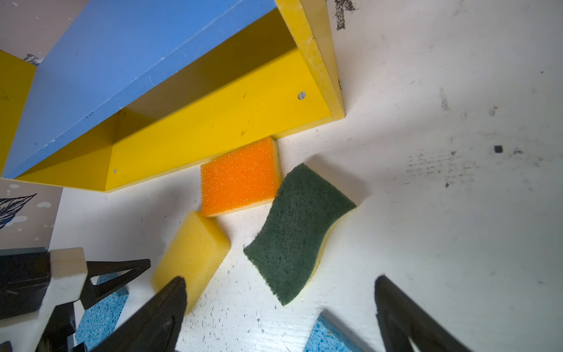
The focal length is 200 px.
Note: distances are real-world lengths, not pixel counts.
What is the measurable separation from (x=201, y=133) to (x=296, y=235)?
0.214 metres

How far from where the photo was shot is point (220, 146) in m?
0.283

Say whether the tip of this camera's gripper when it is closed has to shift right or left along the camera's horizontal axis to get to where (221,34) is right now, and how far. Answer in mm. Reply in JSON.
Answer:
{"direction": "left", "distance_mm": 36}

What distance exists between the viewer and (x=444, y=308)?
147mm

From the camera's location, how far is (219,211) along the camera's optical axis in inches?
9.79

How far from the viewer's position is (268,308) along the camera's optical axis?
0.692ft

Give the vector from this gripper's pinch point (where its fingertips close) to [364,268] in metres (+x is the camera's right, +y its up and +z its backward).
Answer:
(0.074, -0.028, -0.082)

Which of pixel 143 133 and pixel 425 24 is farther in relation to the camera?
pixel 143 133

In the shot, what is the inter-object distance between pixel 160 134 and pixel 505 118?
17.66 inches

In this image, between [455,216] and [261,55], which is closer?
[455,216]

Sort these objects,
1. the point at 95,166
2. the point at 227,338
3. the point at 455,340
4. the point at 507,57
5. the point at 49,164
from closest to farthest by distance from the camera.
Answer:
the point at 455,340 < the point at 507,57 < the point at 227,338 < the point at 49,164 < the point at 95,166

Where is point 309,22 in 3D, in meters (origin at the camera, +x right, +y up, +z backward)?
(0.018, 0.083, -0.117)

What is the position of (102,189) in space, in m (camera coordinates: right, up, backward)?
(-0.378, -0.032, -0.419)

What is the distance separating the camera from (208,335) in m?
0.239

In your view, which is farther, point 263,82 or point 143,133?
point 143,133

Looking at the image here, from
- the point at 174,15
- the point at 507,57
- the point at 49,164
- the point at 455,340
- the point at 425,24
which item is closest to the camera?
the point at 455,340

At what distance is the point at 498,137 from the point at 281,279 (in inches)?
8.22

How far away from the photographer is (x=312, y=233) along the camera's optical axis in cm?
18.1

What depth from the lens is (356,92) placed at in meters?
0.215

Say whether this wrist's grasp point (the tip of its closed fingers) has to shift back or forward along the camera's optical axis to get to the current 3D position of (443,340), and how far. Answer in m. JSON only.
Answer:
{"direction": "back", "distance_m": 0.034}

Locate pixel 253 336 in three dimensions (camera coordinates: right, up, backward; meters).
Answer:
(-0.029, -0.163, -0.213)

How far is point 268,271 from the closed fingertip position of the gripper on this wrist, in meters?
0.110

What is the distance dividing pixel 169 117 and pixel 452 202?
0.413 m

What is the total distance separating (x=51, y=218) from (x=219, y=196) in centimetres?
70.9

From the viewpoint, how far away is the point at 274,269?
0.194 m

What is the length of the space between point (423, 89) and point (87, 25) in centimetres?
39.7

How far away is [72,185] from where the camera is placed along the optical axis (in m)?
0.379
